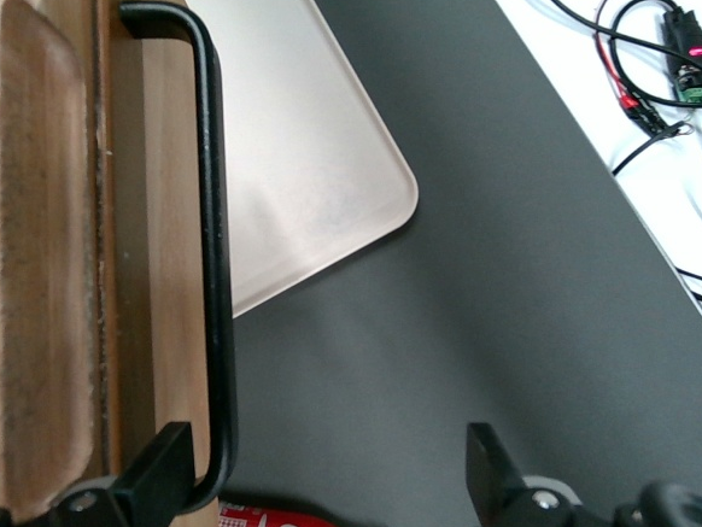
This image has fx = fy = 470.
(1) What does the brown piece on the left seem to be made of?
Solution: It seems to be made of wood.
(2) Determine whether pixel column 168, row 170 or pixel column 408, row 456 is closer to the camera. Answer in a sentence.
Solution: Pixel column 168, row 170 is nearer.
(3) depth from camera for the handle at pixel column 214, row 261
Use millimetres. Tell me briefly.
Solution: 153 mm.
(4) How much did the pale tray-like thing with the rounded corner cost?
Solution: I can't tell its price from the photo.
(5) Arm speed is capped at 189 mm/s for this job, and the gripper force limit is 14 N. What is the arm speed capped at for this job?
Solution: 189 mm/s
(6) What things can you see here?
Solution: Wooden piece, black handle, pale rounded panel, grey surface, cables, red item, gripper parts.
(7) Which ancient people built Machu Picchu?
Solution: The Inca built Machu Picchu in the 15th century.
